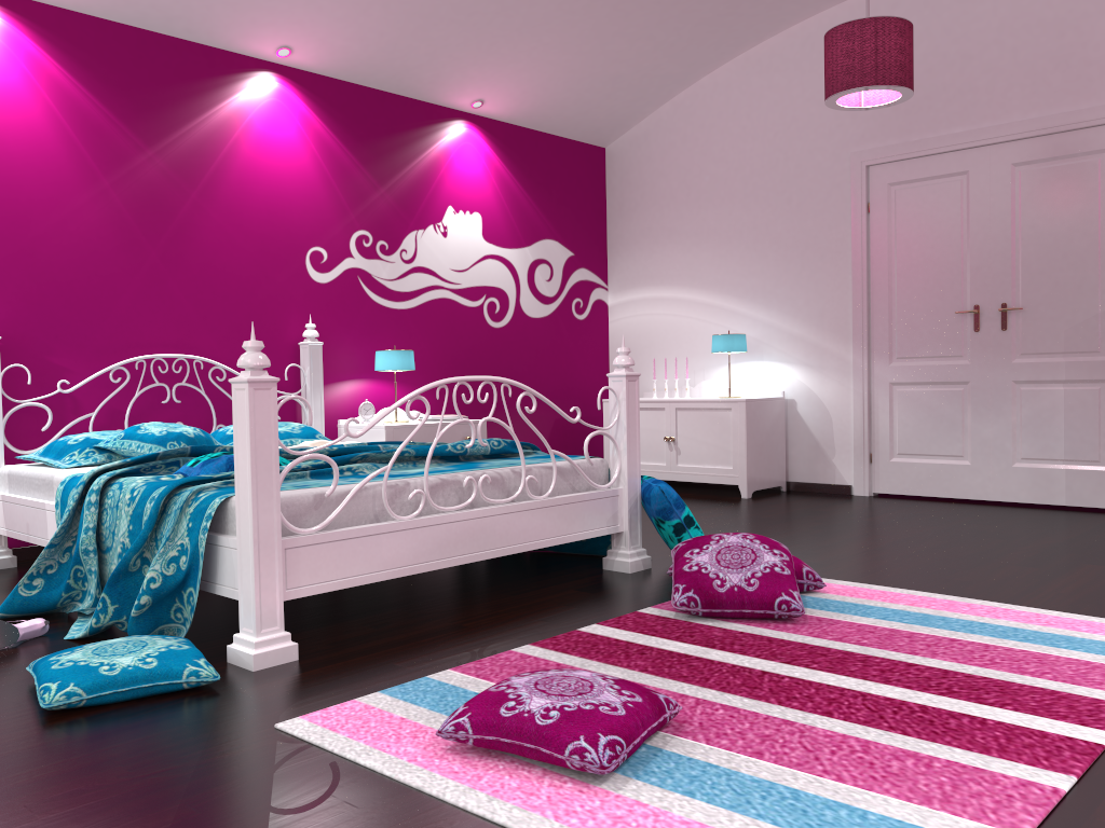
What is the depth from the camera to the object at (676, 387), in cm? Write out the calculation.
Edges: (675, 357), (675, 398)
Physical span across the line of sight ≈ 28.3 cm
Span in the image = 398 - 357 = 41 px
Focal length ≈ 960 px
Depth = focal length * physical span / span in the image = 960 * 28.3 / 41 = 662.6 cm
